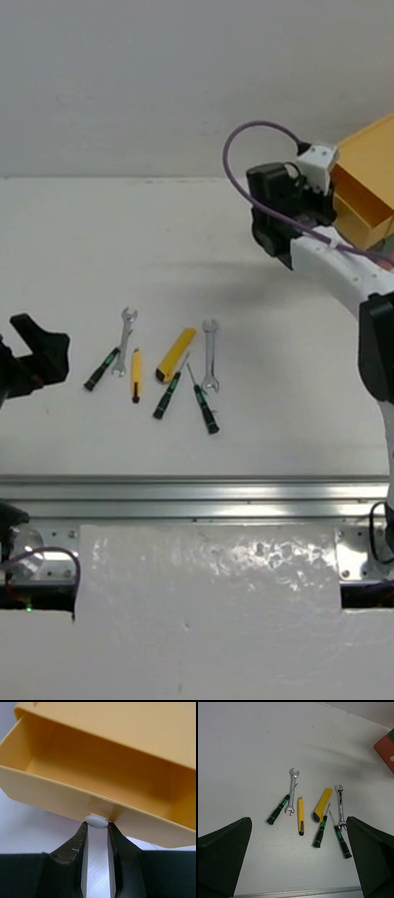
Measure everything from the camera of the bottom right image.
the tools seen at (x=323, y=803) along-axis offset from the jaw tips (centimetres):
21.4
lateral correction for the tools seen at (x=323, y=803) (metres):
0.062 right
